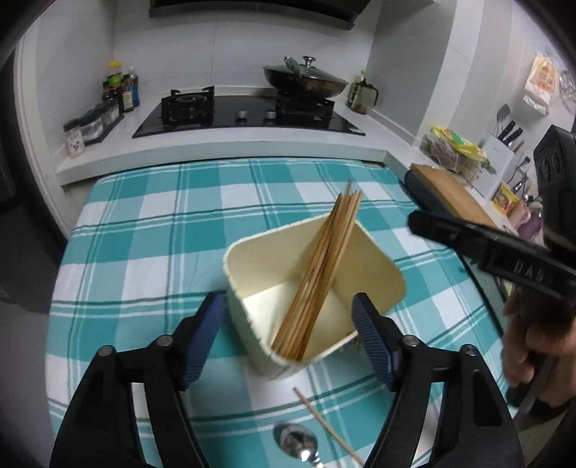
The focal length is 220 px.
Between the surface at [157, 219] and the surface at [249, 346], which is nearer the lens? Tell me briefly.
The surface at [249, 346] is closer.

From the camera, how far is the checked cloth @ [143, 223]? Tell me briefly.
The checked cloth @ [143, 223] sits about 35.7 cm away.

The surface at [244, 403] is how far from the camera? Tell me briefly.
The depth is 20.5 cm.

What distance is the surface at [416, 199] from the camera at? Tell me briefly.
Looks like 55.0 cm.

